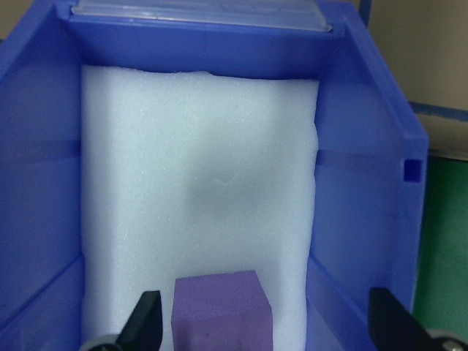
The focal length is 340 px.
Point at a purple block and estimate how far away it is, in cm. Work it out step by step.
Pixel: (219, 308)
Opposite edges: (172, 310), (270, 310)
Apparent span = 270 - 172 = 98 px
Actual span ≈ 6.0 cm
Depth = focal length · actual span / apparent span = 340 · 6.0 / 98 = 20.8 cm
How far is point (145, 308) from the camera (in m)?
0.12
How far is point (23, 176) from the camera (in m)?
0.17
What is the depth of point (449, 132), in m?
0.30
